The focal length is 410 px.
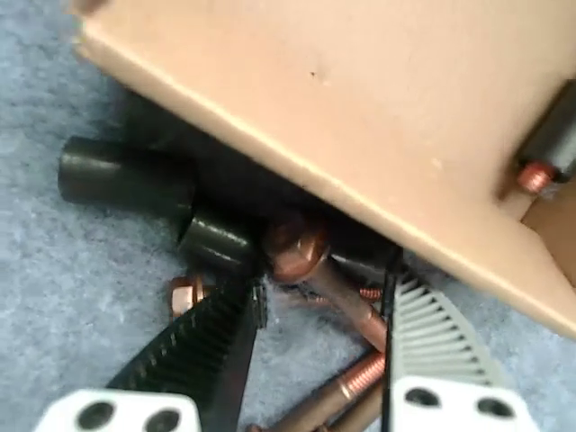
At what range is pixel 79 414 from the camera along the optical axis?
7.0 centimetres

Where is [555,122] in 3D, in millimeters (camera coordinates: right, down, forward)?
(89, -31, 134)

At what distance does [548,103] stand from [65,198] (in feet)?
0.522

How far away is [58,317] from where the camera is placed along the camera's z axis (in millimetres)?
128

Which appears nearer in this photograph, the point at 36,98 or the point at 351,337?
the point at 36,98

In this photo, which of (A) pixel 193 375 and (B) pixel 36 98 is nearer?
(A) pixel 193 375

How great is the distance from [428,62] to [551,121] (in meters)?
0.047

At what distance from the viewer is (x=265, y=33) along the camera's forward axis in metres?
0.118

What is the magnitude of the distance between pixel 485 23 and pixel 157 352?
13.7cm

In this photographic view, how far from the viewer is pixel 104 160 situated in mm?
106

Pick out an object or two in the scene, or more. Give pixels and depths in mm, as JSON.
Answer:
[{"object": "box wall", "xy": [360, 117], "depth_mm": 124}, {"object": "copper bolt", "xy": [302, 252], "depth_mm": 108}]

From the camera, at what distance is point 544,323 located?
0.326ft

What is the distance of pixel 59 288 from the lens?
0.126 meters

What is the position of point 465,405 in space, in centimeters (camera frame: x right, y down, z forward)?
(3.2, 3.3, 7.2)

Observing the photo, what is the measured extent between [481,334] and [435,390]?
0.102m

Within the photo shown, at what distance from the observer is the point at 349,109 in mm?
122

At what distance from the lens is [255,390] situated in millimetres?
149
